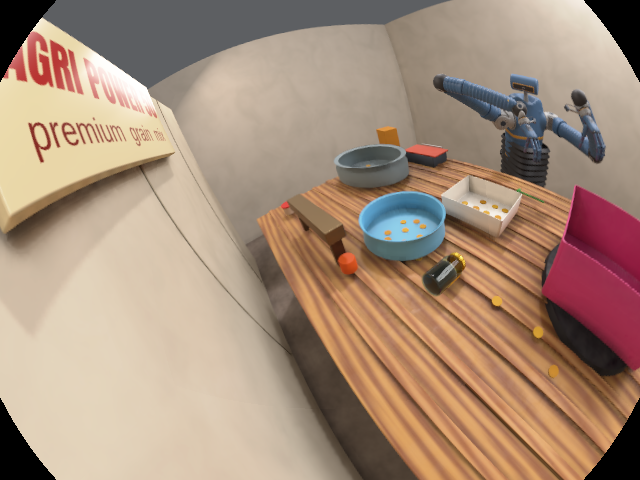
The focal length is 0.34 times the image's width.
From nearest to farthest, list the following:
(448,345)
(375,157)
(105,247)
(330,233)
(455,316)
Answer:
1. (105,247)
2. (448,345)
3. (455,316)
4. (330,233)
5. (375,157)

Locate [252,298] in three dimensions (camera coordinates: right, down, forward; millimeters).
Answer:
(-442, 383, 1325)

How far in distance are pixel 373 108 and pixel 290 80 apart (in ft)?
4.44

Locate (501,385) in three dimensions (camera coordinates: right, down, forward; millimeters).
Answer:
(463, 371, 315)

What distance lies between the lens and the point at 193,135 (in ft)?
6.61

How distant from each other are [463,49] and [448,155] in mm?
1789

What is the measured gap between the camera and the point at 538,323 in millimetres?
367

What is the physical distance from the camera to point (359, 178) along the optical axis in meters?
1.31

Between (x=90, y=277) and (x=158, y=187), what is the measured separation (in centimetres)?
60.2

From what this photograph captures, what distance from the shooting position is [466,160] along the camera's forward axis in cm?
266.4

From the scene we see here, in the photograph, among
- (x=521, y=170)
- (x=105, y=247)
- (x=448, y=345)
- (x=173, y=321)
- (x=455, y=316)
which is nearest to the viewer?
(x=105, y=247)

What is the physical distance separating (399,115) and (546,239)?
329.5 centimetres

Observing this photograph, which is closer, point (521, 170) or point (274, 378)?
point (274, 378)

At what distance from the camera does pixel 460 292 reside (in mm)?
586

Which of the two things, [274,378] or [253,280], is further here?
[253,280]

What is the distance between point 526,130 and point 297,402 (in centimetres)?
167.0

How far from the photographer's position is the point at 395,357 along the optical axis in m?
0.52

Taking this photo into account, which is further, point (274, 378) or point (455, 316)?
point (274, 378)

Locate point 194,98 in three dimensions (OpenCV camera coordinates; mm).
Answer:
(-1459, -1645, 1816)

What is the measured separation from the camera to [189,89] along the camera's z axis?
1734mm

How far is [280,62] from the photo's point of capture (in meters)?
2.02

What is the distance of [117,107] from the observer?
13.95 inches

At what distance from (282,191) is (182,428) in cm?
280.6
